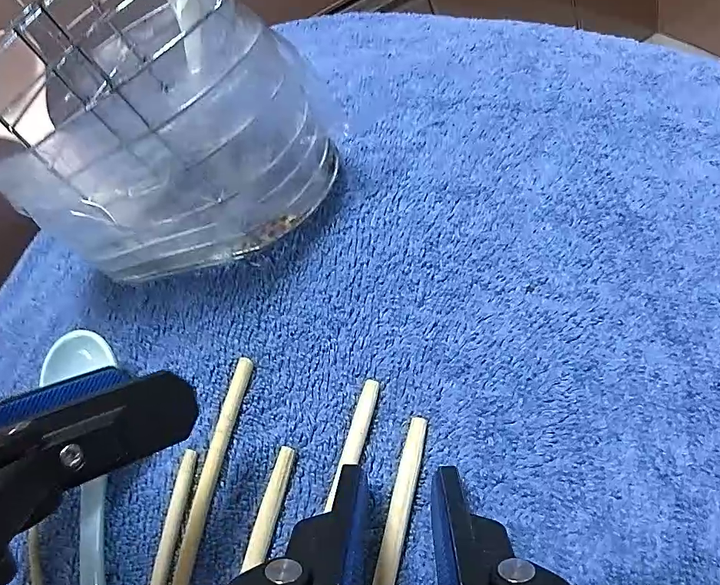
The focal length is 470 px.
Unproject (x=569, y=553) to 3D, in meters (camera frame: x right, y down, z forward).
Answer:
(0.051, 0.063, 0.095)

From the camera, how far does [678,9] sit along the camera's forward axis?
2.212ft

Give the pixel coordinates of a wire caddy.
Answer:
(142, 141)

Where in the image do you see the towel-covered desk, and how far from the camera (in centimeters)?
(656, 295), 12.2 centimeters

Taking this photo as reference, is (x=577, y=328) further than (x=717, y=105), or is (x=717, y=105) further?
(x=717, y=105)

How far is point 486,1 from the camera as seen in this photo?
51.6cm

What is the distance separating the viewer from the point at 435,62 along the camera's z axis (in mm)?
228

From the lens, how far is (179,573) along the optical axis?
0.121 meters

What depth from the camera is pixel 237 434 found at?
0.149 meters

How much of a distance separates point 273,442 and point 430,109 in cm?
15.7

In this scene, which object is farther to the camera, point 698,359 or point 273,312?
point 273,312

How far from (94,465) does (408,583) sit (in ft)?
0.283

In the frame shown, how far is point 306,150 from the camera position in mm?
161

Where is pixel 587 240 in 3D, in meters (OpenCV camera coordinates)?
(0.073, -0.019, 0.141)

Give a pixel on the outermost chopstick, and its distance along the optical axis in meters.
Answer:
[388,573], 0.106 meters

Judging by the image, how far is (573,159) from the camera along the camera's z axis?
6.35 inches

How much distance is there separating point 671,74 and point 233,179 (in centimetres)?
19.9

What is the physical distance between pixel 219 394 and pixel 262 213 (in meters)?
0.065

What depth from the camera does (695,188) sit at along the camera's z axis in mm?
136

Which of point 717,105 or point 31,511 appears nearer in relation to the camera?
point 31,511
